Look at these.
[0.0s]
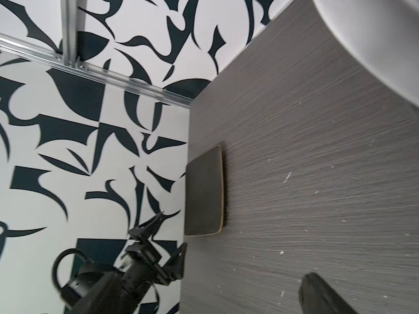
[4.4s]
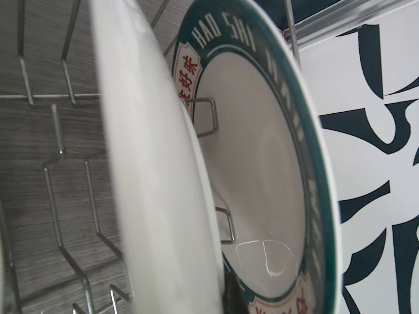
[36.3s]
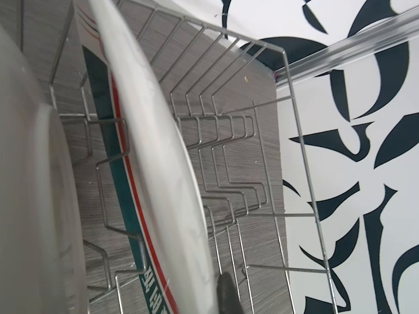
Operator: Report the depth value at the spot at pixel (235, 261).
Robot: 0.359 meters.
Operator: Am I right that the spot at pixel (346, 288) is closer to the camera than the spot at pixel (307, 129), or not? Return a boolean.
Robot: True
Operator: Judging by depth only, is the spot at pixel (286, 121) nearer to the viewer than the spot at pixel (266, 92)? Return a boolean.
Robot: False
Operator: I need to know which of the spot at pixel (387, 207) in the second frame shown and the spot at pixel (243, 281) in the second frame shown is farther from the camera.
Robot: The spot at pixel (387, 207) in the second frame shown.
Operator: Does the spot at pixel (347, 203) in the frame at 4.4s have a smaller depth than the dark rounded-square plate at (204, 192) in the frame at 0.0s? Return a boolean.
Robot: True
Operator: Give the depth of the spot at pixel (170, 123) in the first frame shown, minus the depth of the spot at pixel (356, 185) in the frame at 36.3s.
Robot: 0.416 meters.
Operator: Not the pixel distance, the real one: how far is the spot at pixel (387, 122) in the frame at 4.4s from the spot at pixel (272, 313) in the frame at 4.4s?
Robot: 0.335 meters.
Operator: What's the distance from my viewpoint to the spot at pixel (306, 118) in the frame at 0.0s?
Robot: 0.387 meters.
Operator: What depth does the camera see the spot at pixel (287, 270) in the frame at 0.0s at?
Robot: 0.374 meters.
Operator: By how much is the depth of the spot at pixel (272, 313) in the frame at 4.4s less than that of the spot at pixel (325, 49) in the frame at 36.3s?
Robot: 0.367 meters.
